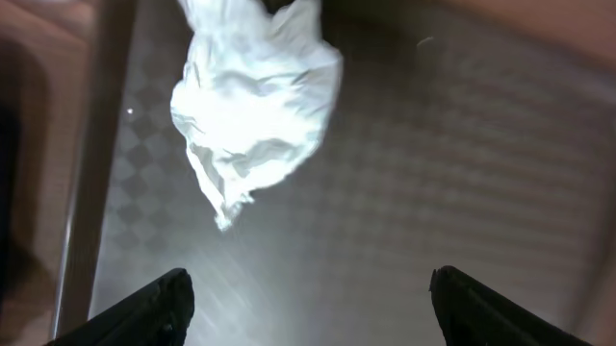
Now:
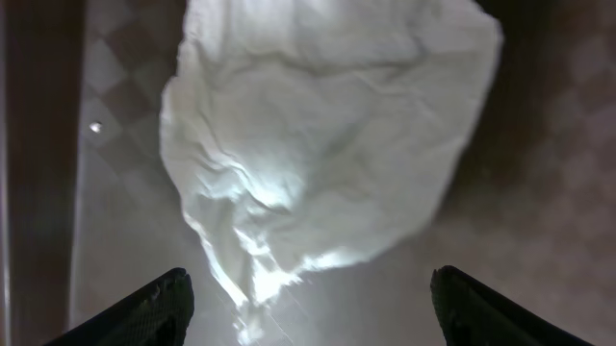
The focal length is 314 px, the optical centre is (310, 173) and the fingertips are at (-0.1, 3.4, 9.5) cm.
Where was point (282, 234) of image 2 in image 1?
[241, 165]
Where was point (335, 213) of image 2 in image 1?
[268, 154]
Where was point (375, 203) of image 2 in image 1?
[289, 146]
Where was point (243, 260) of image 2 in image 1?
[219, 180]
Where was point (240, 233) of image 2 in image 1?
[216, 165]
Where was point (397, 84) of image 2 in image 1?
[295, 84]
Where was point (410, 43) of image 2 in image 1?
[299, 64]
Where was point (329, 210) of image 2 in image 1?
[265, 153]
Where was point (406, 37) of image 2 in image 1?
[297, 61]
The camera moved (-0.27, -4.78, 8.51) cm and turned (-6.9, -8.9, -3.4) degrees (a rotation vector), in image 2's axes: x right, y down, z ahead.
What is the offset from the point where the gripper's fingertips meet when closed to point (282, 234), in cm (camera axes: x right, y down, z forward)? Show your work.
Match in image 1: (241, 165)
Lens distortion: small
Without the rotation = (241, 165) rotated by (6.9, 8.9, 3.4) degrees = (292, 125)
Disparity in y = 125 - 234 = -109 px
Pixels from centre = 125 - 173 = -48 px
Depth = (focal length × move down - pixels from centre × move ahead) / disparity = (314 × (-4.78) - (-48) × 8.51) / (-109) = (-1500.92 - (-408.48)) / (-109) = -1092.44 / (-109) = 10.0 cm
Right of the camera = (x - centre x) × depth / focal length = (282 - 310) × 10.0 / 314 = -0.9 cm
Down from the camera = (y - centre y) × depth / focal length = (234 - 173) × 10.0 / 314 = 1.9 cm
From the fingertips = (right, down, depth) - fingertips = (-0.9, 1.9, 10.0) - (-0.1, 3.4, 9.5) = (-0.8, -1.5, 0.5) cm
Between the fingers? maybe
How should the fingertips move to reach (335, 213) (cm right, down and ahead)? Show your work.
Match in image 1: (268, 154)
Lens distortion: small
Without the rotation = (268, 154) rotated by (6.9, 8.9, 3.4) degrees = (319, 115)
Disparity in y = 115 - 213 = -98 px
Pixels from centre = 115 - 173 = -58 px
Depth = (focal length × move down - pixels from centre × move ahead) / disparity = (314 × (-4.78) - (-58) × 8.51) / (-98) = (-1500.92 - (-493.58)) / (-98) = -1007.34 / (-98) = 10.3 cm
Right of the camera = (x - centre x) × depth / focal length = (335 - 310) × 10.3 / 314 = 0.8 cm
Down from the camera = (y - centre y) × depth / focal length = (213 - 173) × 10.3 / 314 = 1.3 cm
From the fingertips = (right, down, depth) - fingertips = (0.8, 1.3, 10.3) - (-0.1, 3.4, 9.5) = (0.9, -2.1, 0.8) cm
Between the fingers? no
